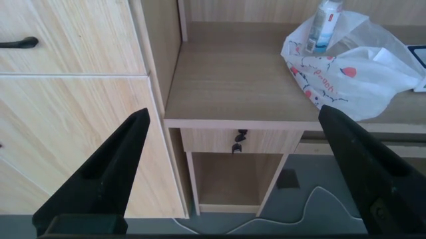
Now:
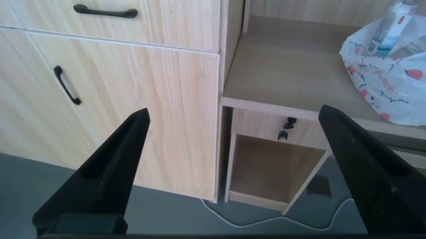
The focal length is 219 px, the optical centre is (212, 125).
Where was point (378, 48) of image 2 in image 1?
[315, 45]
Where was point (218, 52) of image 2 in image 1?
[147, 74]
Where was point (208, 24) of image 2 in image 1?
[127, 45]
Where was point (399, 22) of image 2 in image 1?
[329, 20]
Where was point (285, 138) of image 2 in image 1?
[240, 150]
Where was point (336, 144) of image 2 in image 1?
on the gripper
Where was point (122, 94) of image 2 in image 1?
[50, 130]
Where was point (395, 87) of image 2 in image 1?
[334, 86]
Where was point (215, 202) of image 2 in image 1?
[187, 217]
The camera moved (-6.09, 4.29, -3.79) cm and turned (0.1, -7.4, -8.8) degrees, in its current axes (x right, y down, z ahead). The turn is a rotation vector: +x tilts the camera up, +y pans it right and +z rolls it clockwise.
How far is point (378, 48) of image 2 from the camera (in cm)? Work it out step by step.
In image 1: (315, 45)
Lens distortion: small
Without the rotation = (315, 45) rotated by (-0.1, 7.4, 8.8) degrees = (364, 59)
Disparity in x = 364 - 378 = -14 px
Pixels from centre = 364 - 212 = 152 px
Depth = (focal length · move right - pixels from centre · move ahead) / disparity = (219 · (-6.09) - 152 · (-3.79)) / (-14) = (-1333.71 - (-576.08)) / (-14) = -757.63 / (-14) = 54.1 cm
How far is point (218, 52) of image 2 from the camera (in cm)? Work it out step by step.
In image 1: (147, 74)
Lens distortion: small
Without the rotation = (147, 74) rotated by (-0.1, 7.4, 8.8) degrees = (185, 69)
Disparity in x = 185 - 218 = -33 px
Pixels from centre = 185 - 212 = -27 px
Depth = (focal length · move right - pixels from centre · move ahead) / disparity = (219 · (-6.09) - (-27) · (-3.79)) / (-33) = (-1333.71 - 102.33) / (-33) = -1436.04 / (-33) = 43.5 cm
